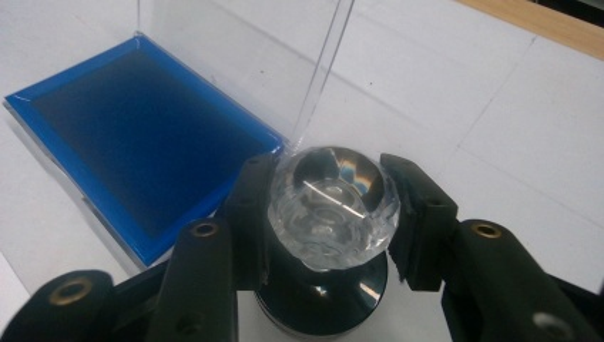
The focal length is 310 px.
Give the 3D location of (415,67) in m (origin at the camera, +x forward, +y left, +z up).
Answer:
(0.219, -0.081, 0.074)

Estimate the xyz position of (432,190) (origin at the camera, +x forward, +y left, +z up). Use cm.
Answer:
(8.2, -3.5, -0.5)

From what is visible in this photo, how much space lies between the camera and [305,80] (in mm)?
207

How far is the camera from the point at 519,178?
0.17 metres

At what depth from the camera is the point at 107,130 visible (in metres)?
0.16

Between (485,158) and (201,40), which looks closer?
(485,158)

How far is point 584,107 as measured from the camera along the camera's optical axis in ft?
0.67

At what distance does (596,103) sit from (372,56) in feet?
0.50

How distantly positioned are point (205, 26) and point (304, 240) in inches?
8.48

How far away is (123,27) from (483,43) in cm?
27.6

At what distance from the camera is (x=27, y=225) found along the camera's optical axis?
14.4cm

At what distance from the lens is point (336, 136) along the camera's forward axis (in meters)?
0.18

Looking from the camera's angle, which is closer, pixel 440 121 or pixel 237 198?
pixel 237 198

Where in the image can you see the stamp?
(328, 207)

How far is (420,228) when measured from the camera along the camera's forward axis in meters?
0.08

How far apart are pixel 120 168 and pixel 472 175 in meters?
0.18

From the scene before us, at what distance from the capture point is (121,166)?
0.482ft

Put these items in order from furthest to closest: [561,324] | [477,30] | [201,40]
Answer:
[477,30] > [201,40] > [561,324]
